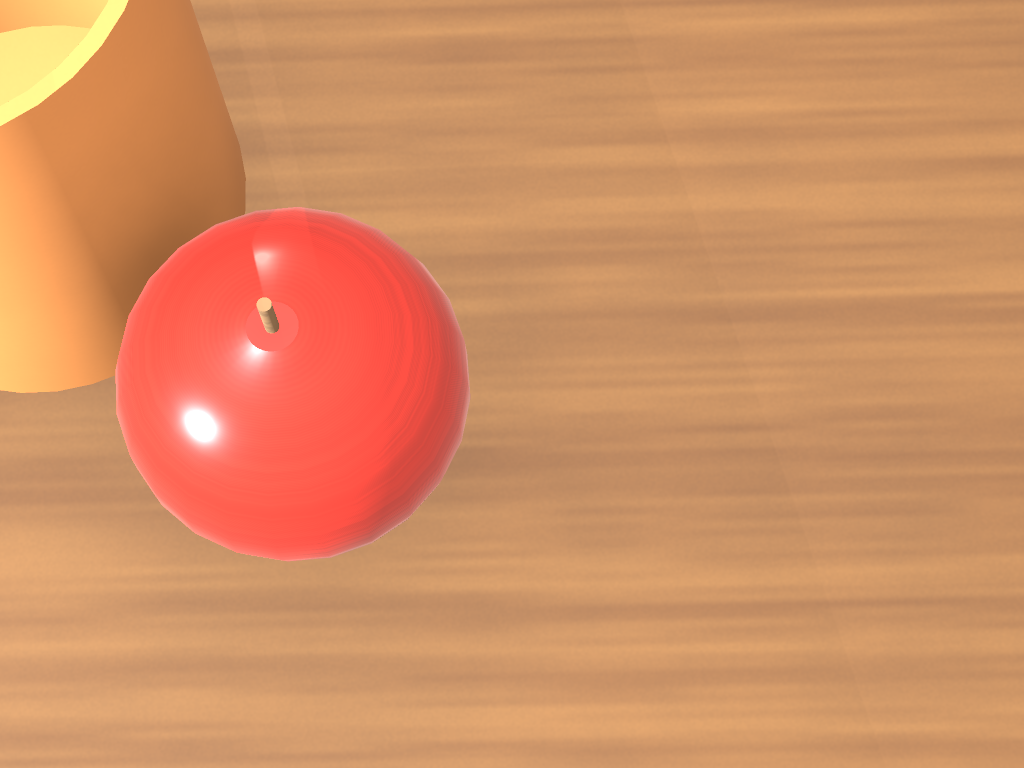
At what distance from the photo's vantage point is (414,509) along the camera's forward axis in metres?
0.512

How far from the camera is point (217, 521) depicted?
501 millimetres

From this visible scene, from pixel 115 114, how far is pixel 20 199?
2.1 cm

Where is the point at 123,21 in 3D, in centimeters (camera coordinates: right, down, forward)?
(-6.0, -5.6, 45.5)

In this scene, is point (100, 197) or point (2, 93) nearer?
point (100, 197)

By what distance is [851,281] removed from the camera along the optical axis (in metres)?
0.549

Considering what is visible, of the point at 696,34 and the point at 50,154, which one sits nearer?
the point at 50,154

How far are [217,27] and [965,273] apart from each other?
0.152 meters

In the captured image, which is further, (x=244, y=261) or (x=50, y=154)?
(x=244, y=261)

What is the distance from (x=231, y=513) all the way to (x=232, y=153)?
80mm

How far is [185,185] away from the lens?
0.513 meters

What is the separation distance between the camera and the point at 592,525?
0.535m

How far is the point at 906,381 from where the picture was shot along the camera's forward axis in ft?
1.777

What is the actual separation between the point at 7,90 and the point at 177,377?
0.332 feet

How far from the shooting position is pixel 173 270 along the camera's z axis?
504 millimetres

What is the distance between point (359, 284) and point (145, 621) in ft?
0.268

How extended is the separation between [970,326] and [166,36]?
0.163 metres

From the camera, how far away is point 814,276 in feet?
1.803

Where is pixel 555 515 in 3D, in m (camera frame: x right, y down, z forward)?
(0.008, 0.024, 0.537)

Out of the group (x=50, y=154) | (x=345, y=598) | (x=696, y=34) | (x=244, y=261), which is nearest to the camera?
(x=50, y=154)

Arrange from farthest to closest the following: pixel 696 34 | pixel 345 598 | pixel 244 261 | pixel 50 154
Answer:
pixel 696 34 > pixel 345 598 > pixel 244 261 > pixel 50 154

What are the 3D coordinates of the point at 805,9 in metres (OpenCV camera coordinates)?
(0.057, -0.072, 0.568)

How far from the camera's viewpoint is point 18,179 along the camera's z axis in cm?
46.5
